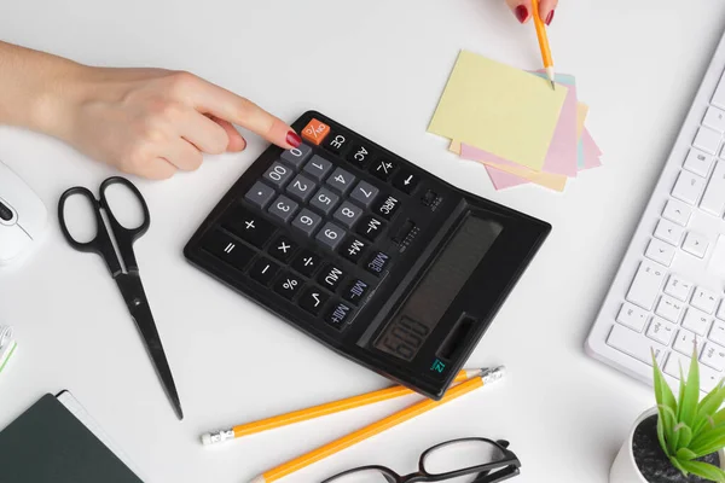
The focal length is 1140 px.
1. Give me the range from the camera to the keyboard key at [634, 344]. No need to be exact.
71 cm
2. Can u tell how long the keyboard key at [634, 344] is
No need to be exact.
4 cm
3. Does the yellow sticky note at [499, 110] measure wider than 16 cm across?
no
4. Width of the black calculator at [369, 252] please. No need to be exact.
13 cm
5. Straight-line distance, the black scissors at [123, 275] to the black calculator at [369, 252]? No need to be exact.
16 cm
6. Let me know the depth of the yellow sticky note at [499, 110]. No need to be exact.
81 cm
